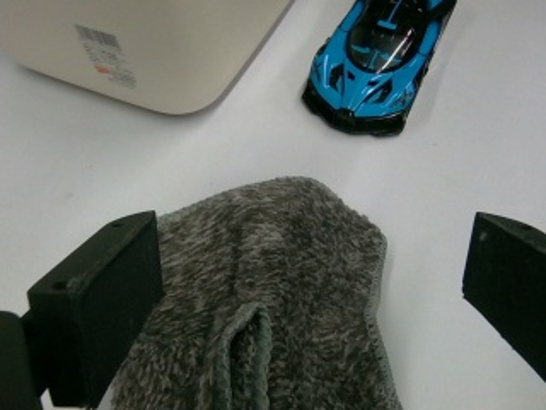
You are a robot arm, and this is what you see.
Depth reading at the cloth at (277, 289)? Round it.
12 centimetres
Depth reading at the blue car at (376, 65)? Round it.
23 centimetres
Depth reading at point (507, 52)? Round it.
26 centimetres
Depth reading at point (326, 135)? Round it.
23 centimetres
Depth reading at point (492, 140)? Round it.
22 centimetres
